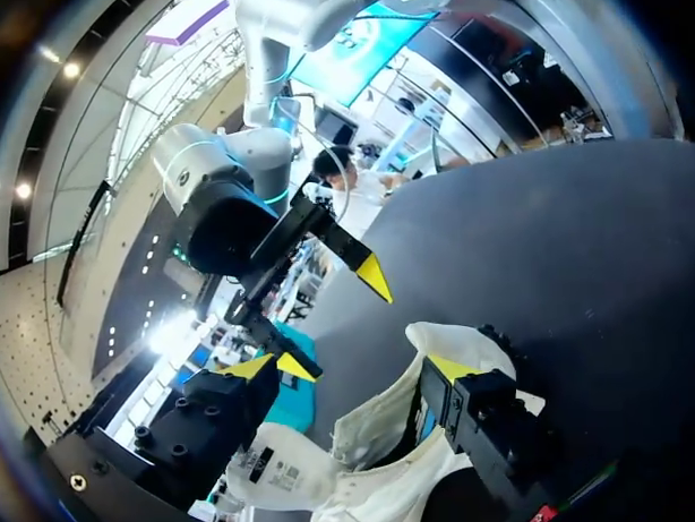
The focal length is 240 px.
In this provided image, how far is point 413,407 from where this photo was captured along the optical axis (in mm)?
167

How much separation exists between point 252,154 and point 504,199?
1.229 feet

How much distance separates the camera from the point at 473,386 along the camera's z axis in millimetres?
63

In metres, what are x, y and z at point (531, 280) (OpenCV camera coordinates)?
(0.192, 0.019, 0.196)

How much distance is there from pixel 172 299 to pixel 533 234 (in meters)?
6.61

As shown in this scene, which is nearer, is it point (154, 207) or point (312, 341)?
point (312, 341)

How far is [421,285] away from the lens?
1.288ft

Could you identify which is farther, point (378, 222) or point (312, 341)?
point (378, 222)

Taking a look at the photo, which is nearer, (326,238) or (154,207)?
(326,238)

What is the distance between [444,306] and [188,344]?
641.0 cm

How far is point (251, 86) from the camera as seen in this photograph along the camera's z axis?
44.3cm

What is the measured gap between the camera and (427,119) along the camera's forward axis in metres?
2.43

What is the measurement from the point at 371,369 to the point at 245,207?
324 mm

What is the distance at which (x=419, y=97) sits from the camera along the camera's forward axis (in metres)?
2.85

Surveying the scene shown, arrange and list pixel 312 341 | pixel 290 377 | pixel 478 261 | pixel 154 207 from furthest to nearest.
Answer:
pixel 154 207, pixel 312 341, pixel 290 377, pixel 478 261

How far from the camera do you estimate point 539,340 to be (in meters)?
0.15

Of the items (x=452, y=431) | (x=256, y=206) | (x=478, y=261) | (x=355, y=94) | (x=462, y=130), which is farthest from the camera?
(x=462, y=130)

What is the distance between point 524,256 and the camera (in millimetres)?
220

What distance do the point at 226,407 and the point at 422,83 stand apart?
11.099 ft

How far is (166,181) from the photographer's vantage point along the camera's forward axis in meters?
0.21

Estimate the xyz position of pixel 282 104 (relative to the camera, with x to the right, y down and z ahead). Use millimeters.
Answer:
(-180, -431, 541)

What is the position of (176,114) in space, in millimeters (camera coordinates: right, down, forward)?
(-3677, -3154, 3413)

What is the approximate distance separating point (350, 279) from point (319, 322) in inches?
7.34
